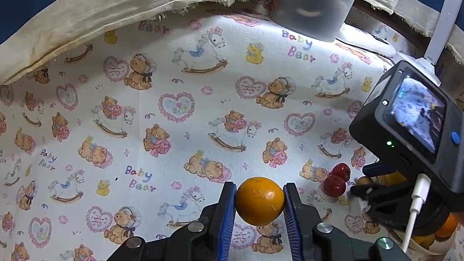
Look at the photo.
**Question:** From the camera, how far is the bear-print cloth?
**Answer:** 0.19 m from the camera.

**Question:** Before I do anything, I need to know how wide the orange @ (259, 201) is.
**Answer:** Somewhere near 0.03 m.

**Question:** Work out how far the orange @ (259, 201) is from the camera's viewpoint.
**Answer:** Around 0.10 m.

